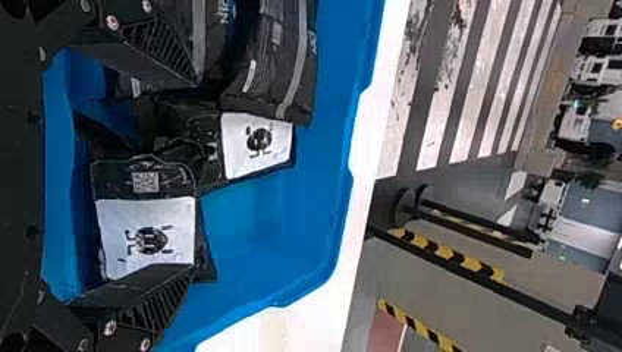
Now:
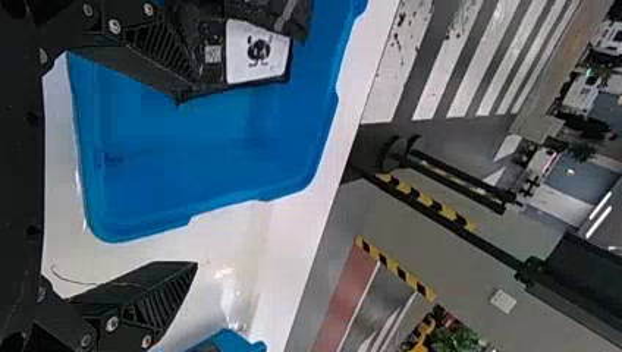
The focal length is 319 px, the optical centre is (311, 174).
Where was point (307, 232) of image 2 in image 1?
[330, 320]
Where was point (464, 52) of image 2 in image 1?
[455, 101]
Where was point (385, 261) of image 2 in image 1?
[413, 325]
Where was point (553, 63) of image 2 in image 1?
[540, 100]
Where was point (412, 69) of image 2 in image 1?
[408, 122]
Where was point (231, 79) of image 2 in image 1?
[230, 175]
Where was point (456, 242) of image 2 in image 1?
[489, 297]
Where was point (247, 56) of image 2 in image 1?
[247, 148]
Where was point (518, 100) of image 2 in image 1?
[515, 138]
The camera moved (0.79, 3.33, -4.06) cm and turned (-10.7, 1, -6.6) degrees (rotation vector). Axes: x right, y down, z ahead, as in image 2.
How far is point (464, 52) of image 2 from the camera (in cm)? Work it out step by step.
Match in image 1: (455, 101)
Lens distortion: small
Without the rotation = (455, 101) rotated by (10.7, -1, 6.6) degrees = (468, 54)
Shift in x = 468 - 464 = 4 px, too small to triangulate
Depth: about 260.9 cm
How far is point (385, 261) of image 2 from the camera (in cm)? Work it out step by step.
Match in image 1: (413, 325)
Lens distortion: small
Without the rotation = (413, 325) rotated by (10.7, -1, 6.6) degrees = (387, 266)
Shift in y = 266 - 261 = 5 px, too small to triangulate
Depth: about 269.4 cm
